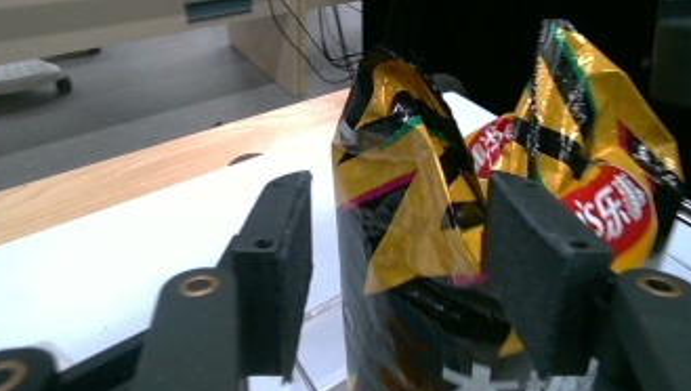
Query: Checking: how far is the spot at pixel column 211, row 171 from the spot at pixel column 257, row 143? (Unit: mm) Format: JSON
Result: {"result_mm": 59}
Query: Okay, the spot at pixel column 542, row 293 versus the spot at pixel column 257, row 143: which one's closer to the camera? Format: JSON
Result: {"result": "spot at pixel column 542, row 293"}
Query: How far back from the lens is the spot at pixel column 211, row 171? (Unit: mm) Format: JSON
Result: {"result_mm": 424}
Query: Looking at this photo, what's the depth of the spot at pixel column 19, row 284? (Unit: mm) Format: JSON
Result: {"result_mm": 299}
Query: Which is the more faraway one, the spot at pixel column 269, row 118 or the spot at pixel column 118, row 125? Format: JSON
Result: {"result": "spot at pixel column 118, row 125"}
